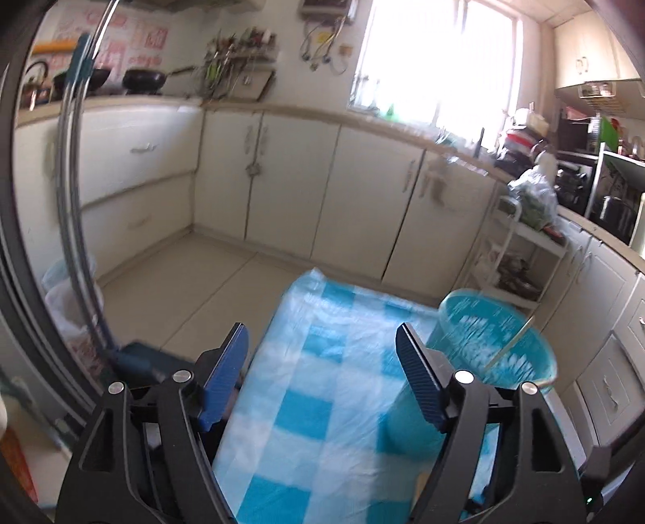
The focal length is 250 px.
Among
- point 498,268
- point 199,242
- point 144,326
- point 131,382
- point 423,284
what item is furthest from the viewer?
point 199,242

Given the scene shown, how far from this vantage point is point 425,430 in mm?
166

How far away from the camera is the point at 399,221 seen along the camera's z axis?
1045 mm

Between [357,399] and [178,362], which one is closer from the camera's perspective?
[357,399]

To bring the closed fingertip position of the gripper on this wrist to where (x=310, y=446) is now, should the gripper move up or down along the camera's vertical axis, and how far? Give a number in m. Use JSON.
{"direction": "down", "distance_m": 0.145}

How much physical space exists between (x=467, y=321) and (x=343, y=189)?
91.4 centimetres

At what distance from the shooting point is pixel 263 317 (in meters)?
0.937

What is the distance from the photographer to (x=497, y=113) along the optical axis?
1.120 m

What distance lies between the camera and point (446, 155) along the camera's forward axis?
0.832 metres

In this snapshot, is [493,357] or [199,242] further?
[199,242]

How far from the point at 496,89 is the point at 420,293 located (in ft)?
4.930

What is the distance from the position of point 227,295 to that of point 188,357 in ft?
1.166

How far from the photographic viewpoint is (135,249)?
91.9cm

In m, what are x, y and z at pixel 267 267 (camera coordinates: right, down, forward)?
(-0.271, 0.027, 1.232)

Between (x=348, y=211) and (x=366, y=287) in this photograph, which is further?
(x=366, y=287)

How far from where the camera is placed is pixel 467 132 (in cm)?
124.3

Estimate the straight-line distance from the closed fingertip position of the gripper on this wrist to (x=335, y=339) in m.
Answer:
0.216

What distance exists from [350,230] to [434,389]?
107.6cm

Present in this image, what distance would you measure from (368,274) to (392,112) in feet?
3.399

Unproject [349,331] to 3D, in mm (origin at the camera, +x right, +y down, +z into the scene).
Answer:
(42, 102, 352)

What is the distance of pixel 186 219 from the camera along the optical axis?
1249mm

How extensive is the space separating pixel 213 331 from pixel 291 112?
94.9cm

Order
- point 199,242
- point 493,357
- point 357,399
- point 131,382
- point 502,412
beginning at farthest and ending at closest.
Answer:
1. point 199,242
2. point 131,382
3. point 357,399
4. point 493,357
5. point 502,412

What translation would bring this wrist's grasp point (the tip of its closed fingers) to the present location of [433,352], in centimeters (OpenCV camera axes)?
(4.5, 0.1, -4.3)

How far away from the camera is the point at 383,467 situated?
18.0cm

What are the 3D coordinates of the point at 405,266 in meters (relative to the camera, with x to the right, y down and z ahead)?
(0.404, 0.022, 1.132)

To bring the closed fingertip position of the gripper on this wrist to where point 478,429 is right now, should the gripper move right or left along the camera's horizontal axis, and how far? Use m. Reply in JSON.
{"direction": "right", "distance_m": 0.044}
